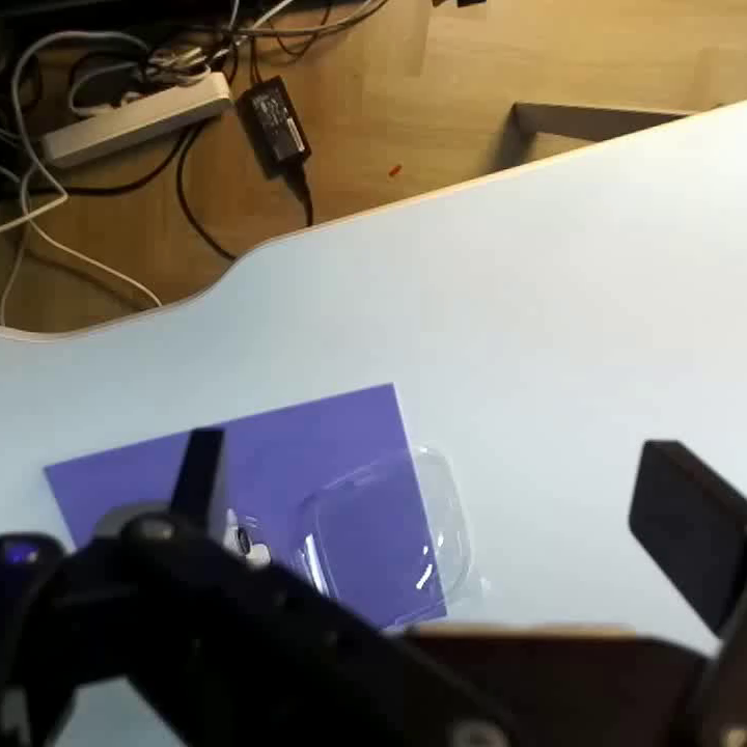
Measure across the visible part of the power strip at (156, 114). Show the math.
Real size ≈ 32.2 cm
Edge pixels: (42, 156), (229, 88)
Size in pixels = sqrt((229 - 42)^2 + (156 - 88)^2) = 199 px
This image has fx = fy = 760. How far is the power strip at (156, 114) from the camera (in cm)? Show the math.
Distance from the camera = focal length * real size / size in pixels = 760 * 32.2 / 199 = 123.0 cm
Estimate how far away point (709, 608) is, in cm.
13.2
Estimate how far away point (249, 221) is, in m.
1.349
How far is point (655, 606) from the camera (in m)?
0.759
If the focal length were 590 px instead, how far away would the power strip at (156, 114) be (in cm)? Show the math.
Distance from the camera = focal length * real size / size in pixels = 590 * 32.2 / 199 = 95.5 cm
